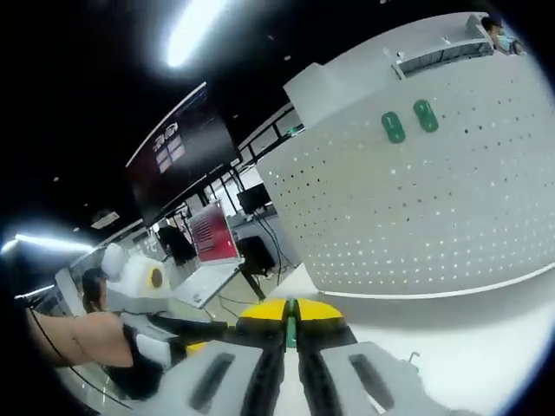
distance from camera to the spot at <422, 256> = 24.4 centimetres
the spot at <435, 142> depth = 17.0 centimetres
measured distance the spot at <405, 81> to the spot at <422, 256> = 27.1 centimetres
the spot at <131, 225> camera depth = 416.8 centimetres
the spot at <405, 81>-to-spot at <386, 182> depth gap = 8.6 centimetres
